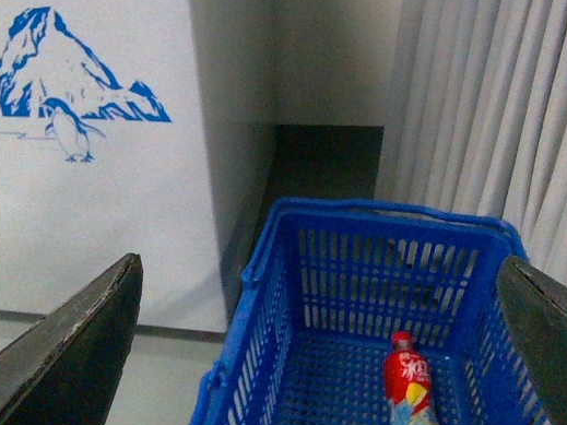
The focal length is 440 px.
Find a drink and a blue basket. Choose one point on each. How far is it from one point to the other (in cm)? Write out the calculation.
Drink: pixel (405, 388), depth: about 57.3 cm
Blue basket: pixel (270, 276), depth: about 55.5 cm
Gap across the image: about 23.6 cm
Depth gap = 57.3 - 55.5 = 1.8 cm
Total distance = sqrt(gap across the image^2 + depth gap^2) = sqrt(23.6^2 + 1.8^2) = 23.7 cm
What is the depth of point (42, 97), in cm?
46.9
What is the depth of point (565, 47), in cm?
41.0
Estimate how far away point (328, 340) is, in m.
0.682
